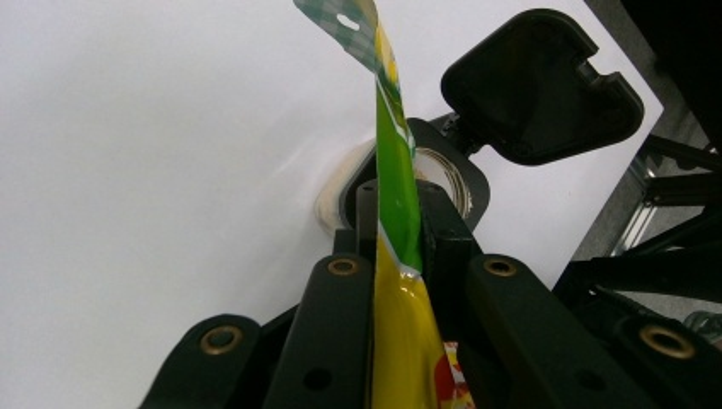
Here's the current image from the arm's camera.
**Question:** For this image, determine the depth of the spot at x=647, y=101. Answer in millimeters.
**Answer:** Looks like 377 millimeters.

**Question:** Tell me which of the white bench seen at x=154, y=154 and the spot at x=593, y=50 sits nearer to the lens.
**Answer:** The spot at x=593, y=50.

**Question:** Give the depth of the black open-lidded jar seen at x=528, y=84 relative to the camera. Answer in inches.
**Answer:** I'd estimate 6.4 inches.

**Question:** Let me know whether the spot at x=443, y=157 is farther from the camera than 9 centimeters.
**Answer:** yes

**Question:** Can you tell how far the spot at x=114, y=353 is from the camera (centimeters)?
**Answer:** Close to 22.3 centimeters.

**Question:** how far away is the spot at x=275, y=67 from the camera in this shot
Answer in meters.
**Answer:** Looks like 0.258 meters.

